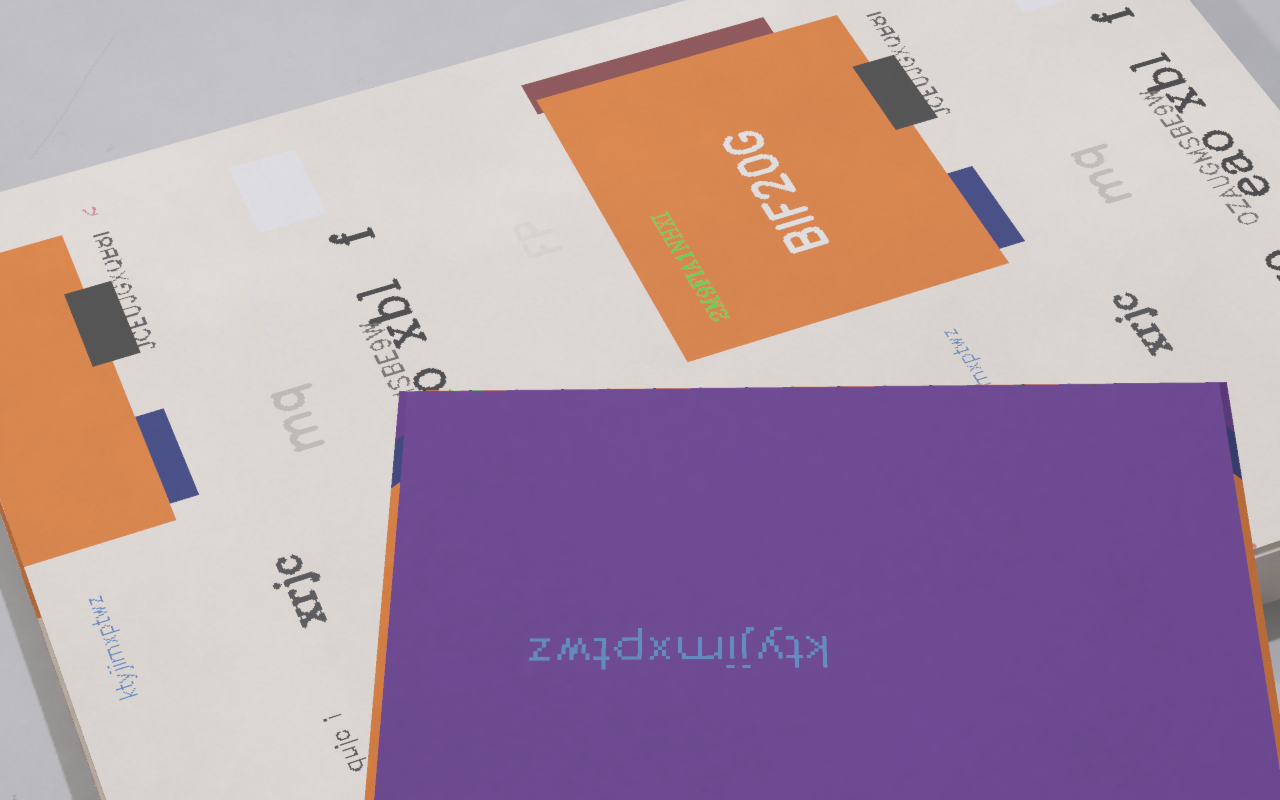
For my depth test, please say which of point (230, 454) and point (156, 98) is the farther object.
Point (156, 98).
What depth does the camera see point (341, 184) at?
About 543 mm.
distance camera point (1131, 138)
About 546 mm.
Please give distance of point (816, 218) from point (258, 378).
About 97 mm.
For the log: distance between point (1131, 138) and point (341, 184)?
About 135 mm.
Find the distance between point (258, 378) and the camera.
About 512 mm.
what is distance of point (183, 563) to the camera
About 486 mm.
Using depth, how far is point (230, 454) from point (183, 563)?
About 23 mm.
